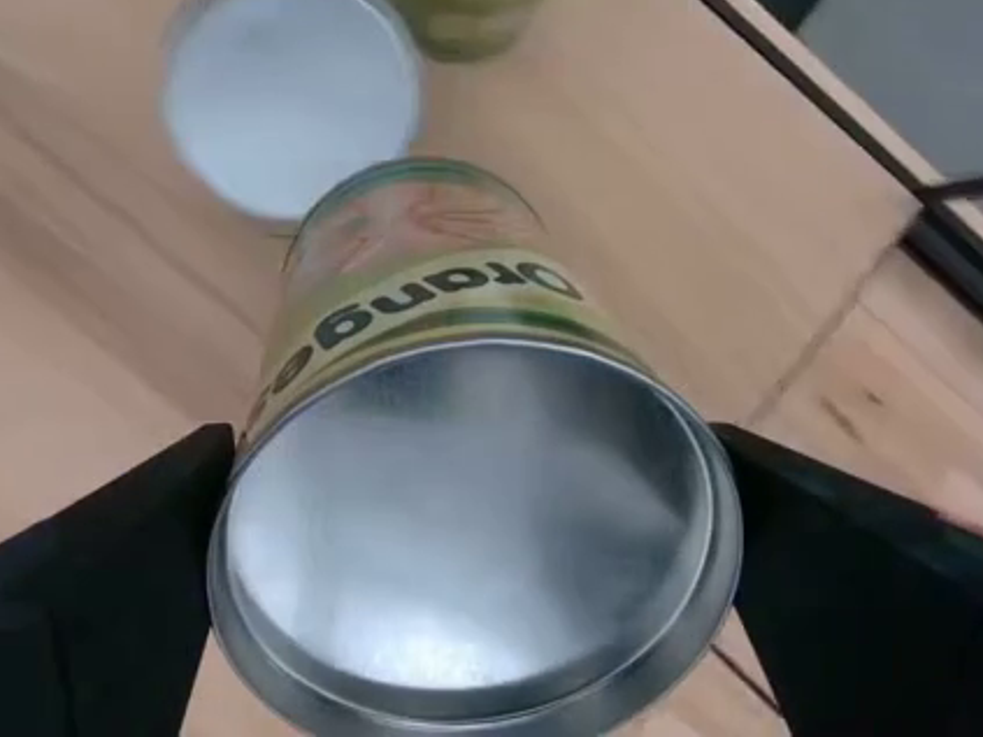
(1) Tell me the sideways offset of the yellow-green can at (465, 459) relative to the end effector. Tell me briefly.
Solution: I'd say 0.003 m left.
